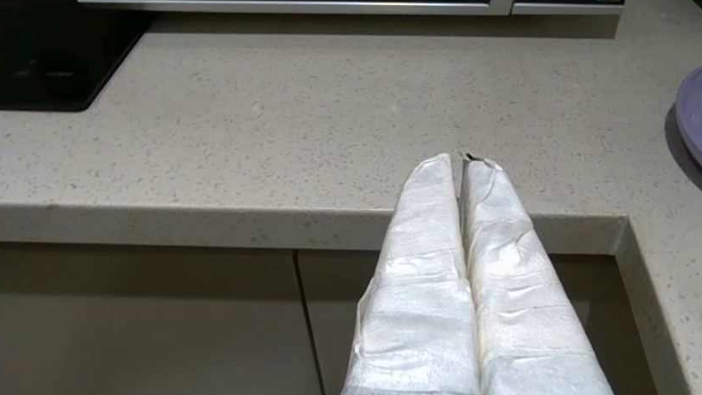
The spot at (106,380) or the spot at (91,103), farther from camera? Return JSON. -> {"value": "spot at (106,380)"}
The spot at (22,242) or the spot at (150,352), farther from camera? Return JSON. -> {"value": "spot at (150,352)"}
The spot at (565,187) or the spot at (589,63), farther from camera? Return JSON. -> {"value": "spot at (589,63)"}
How far is the spot at (22,242) to the spot at (150,352) (metres)? Return JSON. -> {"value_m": 0.153}
the depth at the spot at (395,0) (metres)? Return JSON. -> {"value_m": 0.469}
Measure the spot at (565,187) to the spot at (106,380), straight line. Give it in metres. Return JSON. -> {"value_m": 0.464}
